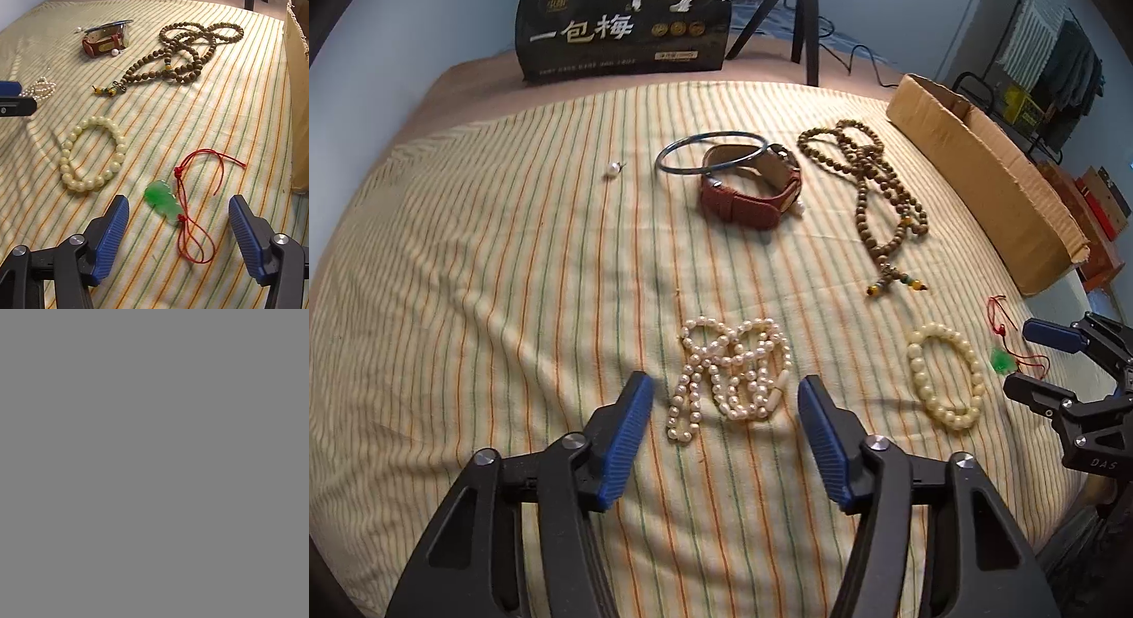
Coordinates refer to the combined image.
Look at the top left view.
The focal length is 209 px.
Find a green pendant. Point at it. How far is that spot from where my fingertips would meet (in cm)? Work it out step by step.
Where the fingertips would meet: pixel (180, 202), depth ~ 12.9 cm
Green pendant: pixel (163, 202), depth ~ 12.9 cm
Forward = object depth - fingertip depth = 12.9 - 12.9 = 0.0 cm
Right of the fingertips ~ -1.1 cm
Down from the fingertips ~ 0.0 cm
Straight-line distance = sqrt(forward**2 + right**2 + down**2) = sqrt(0.0**2 + (-1.1)**2 + 0.0**2) = 1.1 cm
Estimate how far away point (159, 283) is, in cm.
10.2
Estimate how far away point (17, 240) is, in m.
0.11
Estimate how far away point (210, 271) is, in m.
0.11
